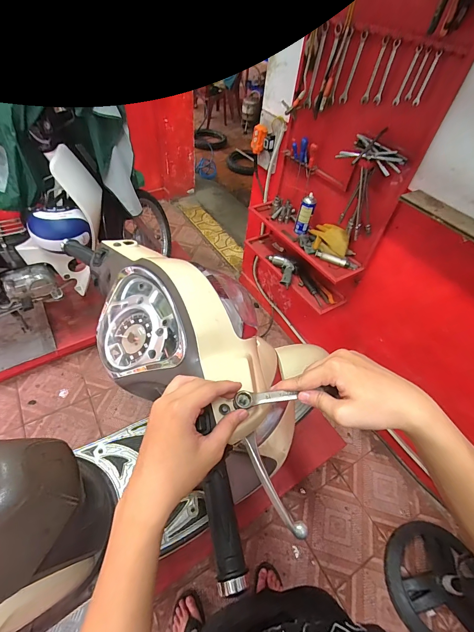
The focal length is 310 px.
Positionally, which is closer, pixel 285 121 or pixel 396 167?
pixel 396 167

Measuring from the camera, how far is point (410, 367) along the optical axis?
1.28 meters

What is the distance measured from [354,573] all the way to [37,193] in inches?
77.80

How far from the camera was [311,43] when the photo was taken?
3.386 ft

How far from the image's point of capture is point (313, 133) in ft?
3.84

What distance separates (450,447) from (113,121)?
4.414 ft

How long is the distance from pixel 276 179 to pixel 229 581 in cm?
149.5

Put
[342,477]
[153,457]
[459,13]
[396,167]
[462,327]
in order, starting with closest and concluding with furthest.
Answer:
[153,457] → [459,13] → [396,167] → [462,327] → [342,477]

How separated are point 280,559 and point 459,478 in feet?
3.89

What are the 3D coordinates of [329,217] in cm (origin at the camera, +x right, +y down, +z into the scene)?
(39.1, -41.7, 129.9)

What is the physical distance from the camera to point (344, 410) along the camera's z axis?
312mm

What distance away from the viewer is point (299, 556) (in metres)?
1.21

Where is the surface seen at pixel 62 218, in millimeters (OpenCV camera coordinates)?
(-692, -387, 1216)

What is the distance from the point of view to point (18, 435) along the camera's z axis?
139.7 centimetres

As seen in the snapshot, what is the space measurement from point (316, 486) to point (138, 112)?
100.44 inches

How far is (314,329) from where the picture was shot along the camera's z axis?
5.334 ft

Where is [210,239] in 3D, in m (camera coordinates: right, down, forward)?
(-0.212, -0.600, 2.418)

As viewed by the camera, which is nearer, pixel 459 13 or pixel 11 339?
pixel 459 13

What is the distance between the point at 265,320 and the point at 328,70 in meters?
1.27

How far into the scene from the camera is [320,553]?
3.987 feet

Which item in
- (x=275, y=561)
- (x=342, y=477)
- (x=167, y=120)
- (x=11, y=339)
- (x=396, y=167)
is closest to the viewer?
(x=396, y=167)

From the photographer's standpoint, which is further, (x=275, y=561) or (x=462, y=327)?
(x=275, y=561)

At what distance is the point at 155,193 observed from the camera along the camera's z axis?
2.63 metres
